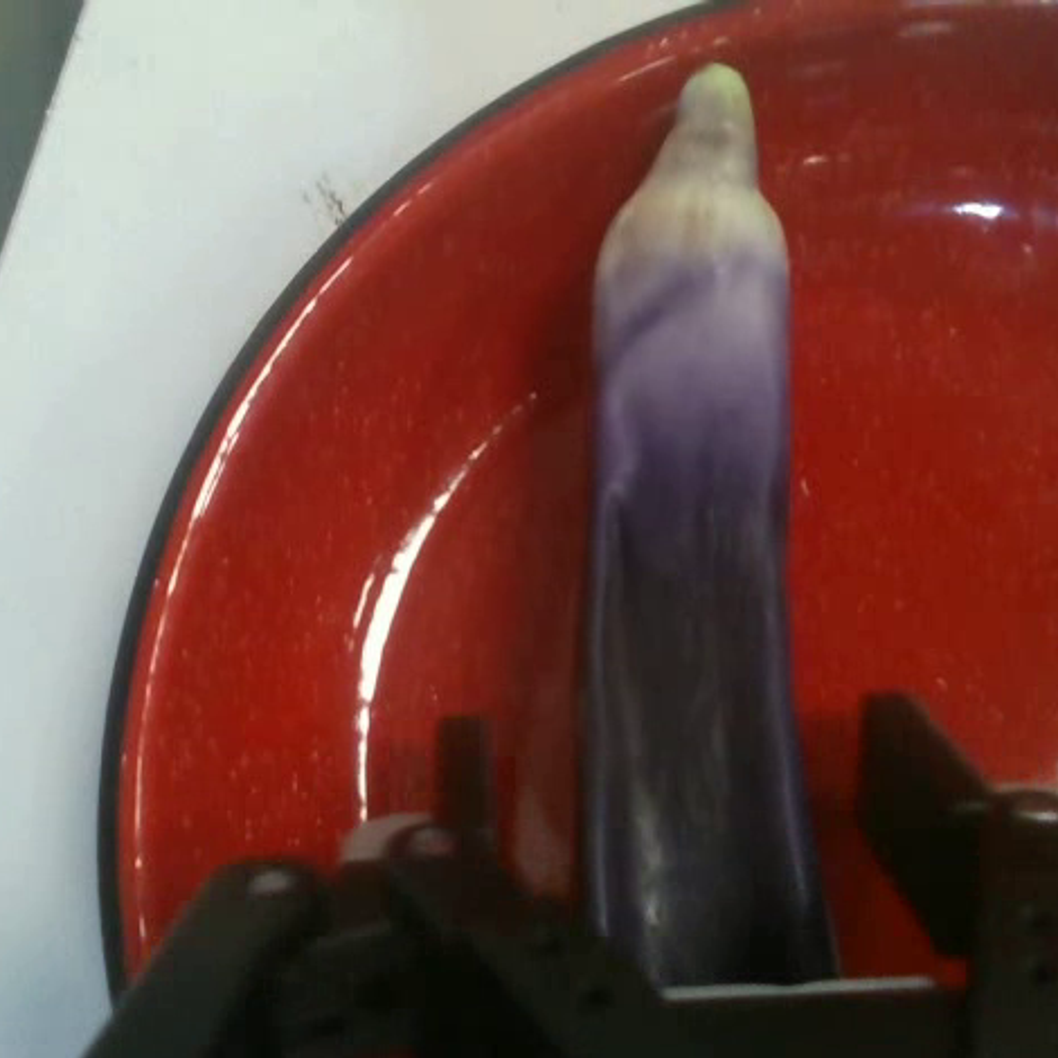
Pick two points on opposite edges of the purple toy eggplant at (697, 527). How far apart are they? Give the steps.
True size ≈ 2.8 cm
Edges: (592, 535), (787, 521)
Size in pixels = sqrt((787 - 592)^2 + (535 - 521)^2) = 196 px
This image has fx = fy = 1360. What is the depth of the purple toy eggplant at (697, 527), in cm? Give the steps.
Depth = focal length * true size / size in pixels = 1360 * 2.8 / 196 = 19.4 cm
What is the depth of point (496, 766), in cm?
21.7
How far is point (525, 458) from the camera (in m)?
0.23
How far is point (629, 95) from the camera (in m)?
0.22
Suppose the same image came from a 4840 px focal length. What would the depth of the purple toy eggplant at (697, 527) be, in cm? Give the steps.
Depth = focal length * true size / size in pixels = 4840 * 2.8 / 196 = 69.1 cm
